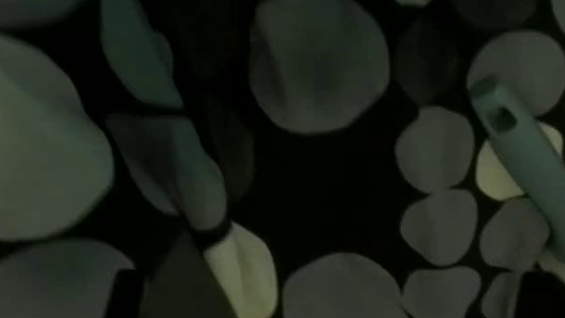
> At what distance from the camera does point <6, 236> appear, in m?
0.310m
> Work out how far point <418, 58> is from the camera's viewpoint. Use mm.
406mm
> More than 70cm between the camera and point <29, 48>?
no
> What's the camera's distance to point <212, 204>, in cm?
38.1cm
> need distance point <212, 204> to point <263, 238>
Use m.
0.051m
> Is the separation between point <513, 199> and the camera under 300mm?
no
